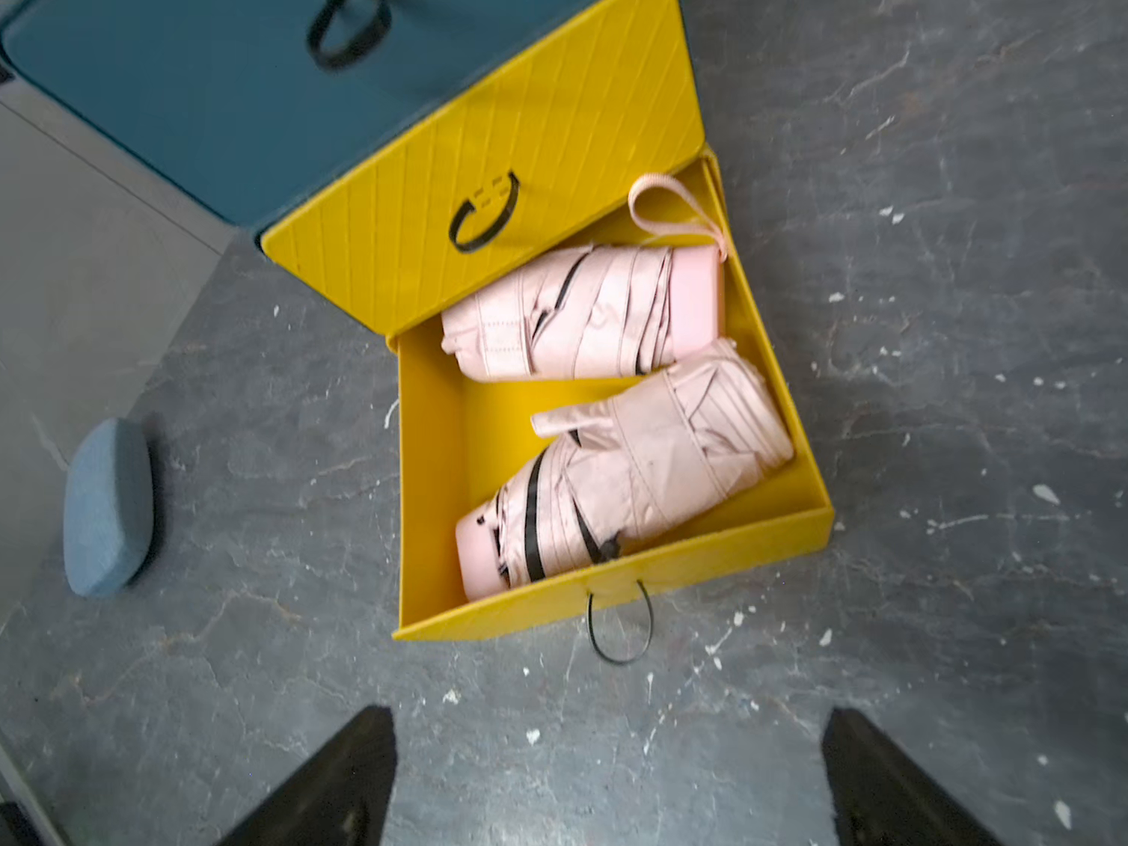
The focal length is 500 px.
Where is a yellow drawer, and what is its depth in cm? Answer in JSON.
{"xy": [580, 118], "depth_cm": 19.8}
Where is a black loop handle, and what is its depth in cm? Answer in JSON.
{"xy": [470, 246], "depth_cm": 19.9}
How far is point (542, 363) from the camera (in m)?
0.279
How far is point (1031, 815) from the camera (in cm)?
17.3
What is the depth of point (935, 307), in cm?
24.3
